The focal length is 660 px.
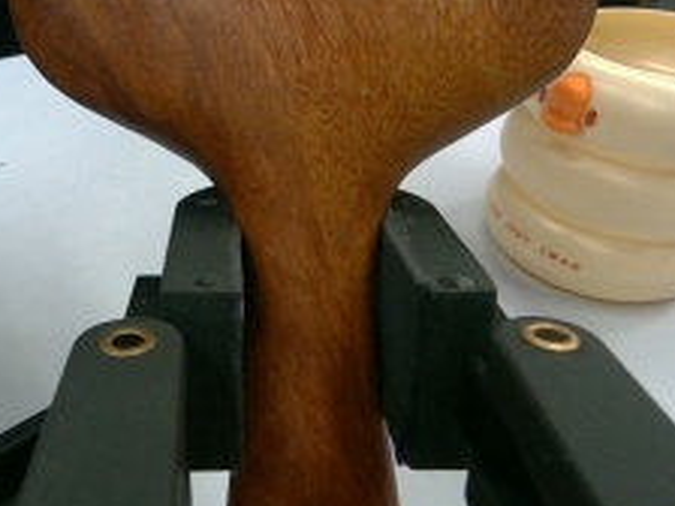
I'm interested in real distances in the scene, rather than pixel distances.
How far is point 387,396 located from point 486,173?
12.21 inches

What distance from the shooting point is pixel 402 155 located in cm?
9.6

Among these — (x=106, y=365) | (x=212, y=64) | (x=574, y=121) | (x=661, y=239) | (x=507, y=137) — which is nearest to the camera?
(x=106, y=365)

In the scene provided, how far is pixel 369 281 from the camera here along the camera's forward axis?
94 mm

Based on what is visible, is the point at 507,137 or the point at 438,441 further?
the point at 507,137

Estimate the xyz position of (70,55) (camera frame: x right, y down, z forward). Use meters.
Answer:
(-0.038, -0.028, 0.089)

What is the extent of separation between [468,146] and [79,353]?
0.363 metres

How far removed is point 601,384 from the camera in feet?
0.228

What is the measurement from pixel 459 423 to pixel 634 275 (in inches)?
8.91

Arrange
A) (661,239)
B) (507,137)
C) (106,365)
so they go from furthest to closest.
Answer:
(507,137), (661,239), (106,365)

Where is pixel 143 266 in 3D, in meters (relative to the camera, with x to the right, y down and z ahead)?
(-0.089, 0.006, 0.291)

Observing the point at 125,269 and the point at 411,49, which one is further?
the point at 125,269

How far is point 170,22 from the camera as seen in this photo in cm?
8.6

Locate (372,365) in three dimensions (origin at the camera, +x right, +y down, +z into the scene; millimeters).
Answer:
(4, 16, 92)

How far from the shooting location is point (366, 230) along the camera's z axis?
9.4 centimetres

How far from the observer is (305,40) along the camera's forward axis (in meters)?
0.089

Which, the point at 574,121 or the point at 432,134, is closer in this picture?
the point at 432,134

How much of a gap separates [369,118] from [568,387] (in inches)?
1.74

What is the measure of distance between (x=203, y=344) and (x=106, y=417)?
20mm

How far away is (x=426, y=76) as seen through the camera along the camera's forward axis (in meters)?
0.093

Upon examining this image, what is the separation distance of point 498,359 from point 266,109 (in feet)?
0.146

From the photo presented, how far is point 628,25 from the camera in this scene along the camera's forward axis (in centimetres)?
30.4

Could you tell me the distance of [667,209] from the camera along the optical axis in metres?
0.265
